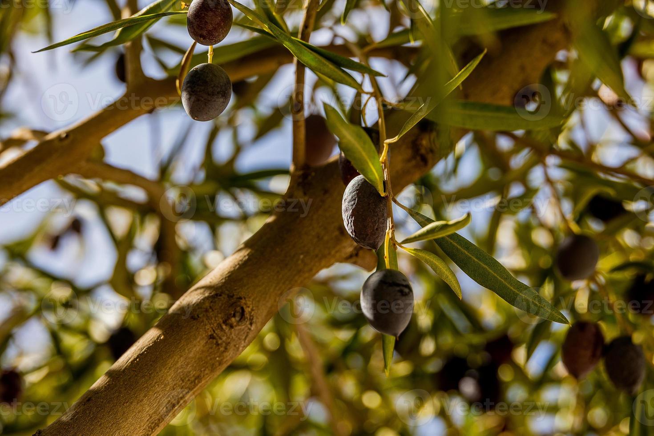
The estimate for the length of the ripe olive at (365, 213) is 2.1 cm.
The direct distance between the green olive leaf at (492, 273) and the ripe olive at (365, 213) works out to 4.7 cm.
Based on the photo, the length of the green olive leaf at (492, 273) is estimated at 6.2 cm.
